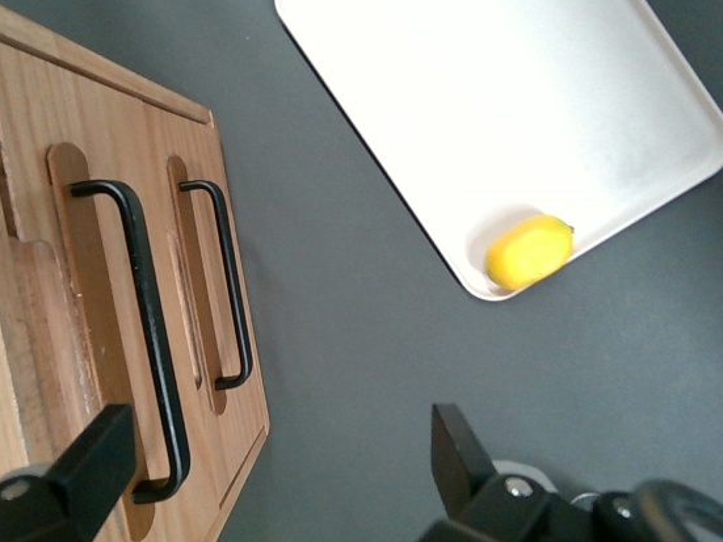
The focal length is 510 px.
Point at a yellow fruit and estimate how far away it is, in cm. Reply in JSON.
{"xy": [534, 248], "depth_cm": 43.8}
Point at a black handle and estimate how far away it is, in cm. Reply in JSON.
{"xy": [150, 491], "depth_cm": 25.8}
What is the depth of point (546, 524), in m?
0.088
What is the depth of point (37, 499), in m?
0.094
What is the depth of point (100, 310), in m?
0.257
